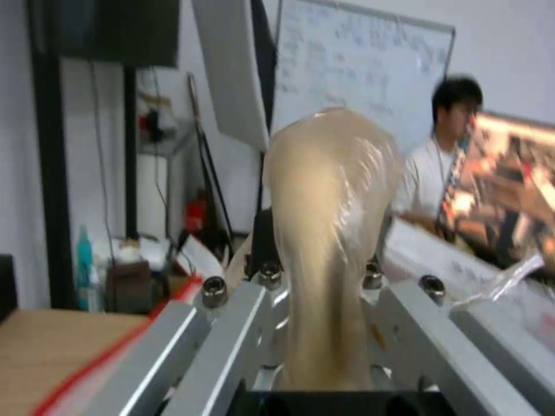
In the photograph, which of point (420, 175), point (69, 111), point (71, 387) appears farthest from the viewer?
point (420, 175)

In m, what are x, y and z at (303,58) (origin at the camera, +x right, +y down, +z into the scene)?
(0.229, -1.000, 2.592)

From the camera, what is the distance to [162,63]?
3.586 ft

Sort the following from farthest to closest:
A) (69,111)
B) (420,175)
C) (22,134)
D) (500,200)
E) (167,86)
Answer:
(167,86), (420,175), (500,200), (69,111), (22,134)

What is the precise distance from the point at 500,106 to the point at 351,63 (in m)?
1.62

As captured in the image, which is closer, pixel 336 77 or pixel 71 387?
pixel 71 387

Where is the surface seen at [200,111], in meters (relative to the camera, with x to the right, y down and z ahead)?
(-0.748, -0.670, 2.722)

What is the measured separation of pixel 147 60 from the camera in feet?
3.11

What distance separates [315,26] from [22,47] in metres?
2.29

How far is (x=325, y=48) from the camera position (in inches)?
102.15

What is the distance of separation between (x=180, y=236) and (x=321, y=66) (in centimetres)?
170.8

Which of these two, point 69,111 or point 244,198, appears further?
point 244,198

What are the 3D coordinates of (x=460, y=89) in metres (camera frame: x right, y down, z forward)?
(0.981, -0.460, 1.508)

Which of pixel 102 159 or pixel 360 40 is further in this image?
pixel 360 40

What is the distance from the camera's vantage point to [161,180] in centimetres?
167.2

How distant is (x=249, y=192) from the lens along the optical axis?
2974 mm

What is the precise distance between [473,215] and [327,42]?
6.249 feet

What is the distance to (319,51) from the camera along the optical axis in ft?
8.51

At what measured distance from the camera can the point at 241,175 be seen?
2.93 meters

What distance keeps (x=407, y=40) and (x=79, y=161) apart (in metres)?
2.77

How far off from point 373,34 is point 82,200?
2.55 meters

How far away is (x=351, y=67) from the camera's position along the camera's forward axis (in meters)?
2.67

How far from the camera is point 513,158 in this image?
1039 mm
